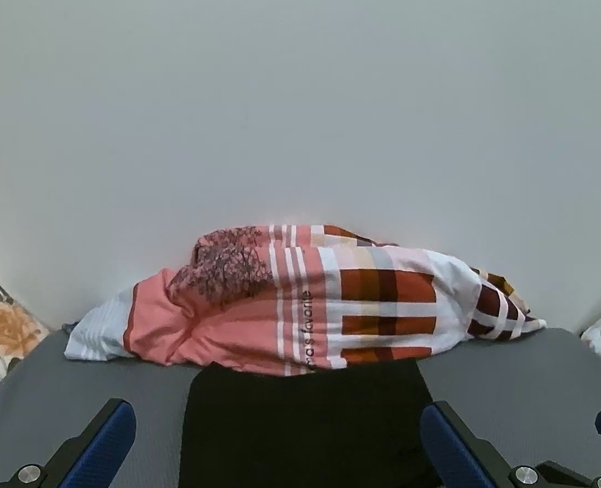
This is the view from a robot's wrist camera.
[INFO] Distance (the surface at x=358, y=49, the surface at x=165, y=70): 35.6 cm
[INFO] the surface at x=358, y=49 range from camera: 55.5 cm
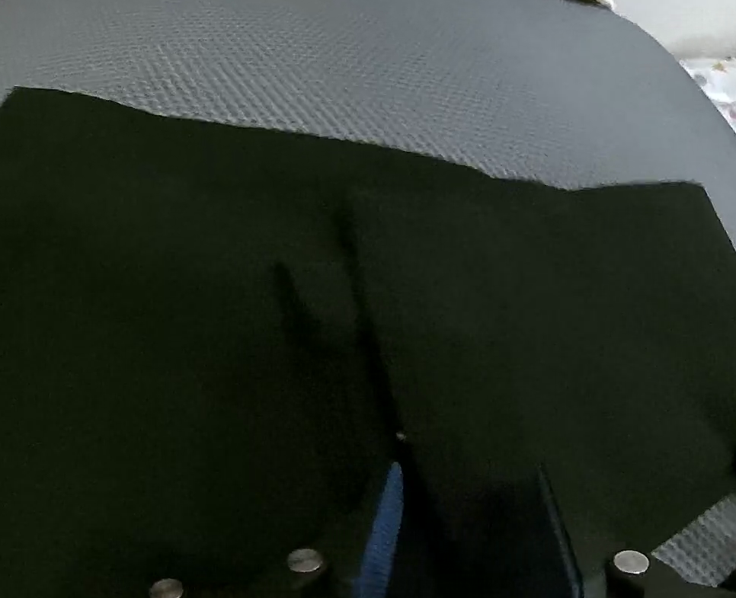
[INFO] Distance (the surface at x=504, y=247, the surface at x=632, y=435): 9.1 cm
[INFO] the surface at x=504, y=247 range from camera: 18.2 cm
